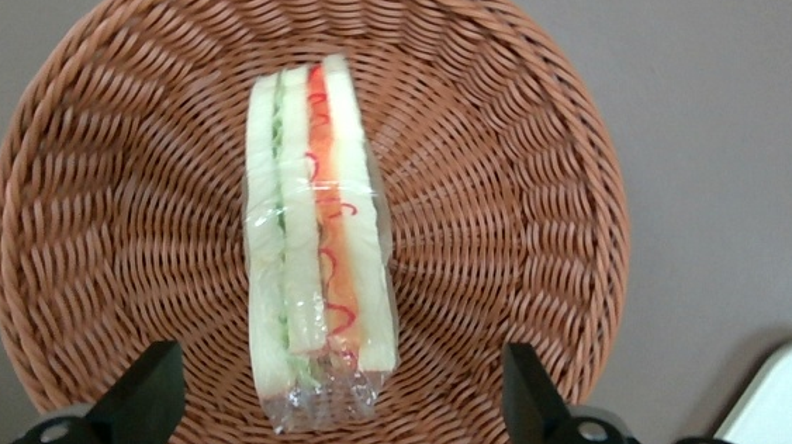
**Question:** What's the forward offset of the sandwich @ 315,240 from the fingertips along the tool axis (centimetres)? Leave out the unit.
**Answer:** 4.0

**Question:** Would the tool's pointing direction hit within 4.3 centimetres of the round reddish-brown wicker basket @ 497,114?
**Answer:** no

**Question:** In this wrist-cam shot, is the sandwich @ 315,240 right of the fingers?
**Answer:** no

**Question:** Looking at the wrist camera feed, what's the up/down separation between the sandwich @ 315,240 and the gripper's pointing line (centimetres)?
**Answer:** 2.3 up

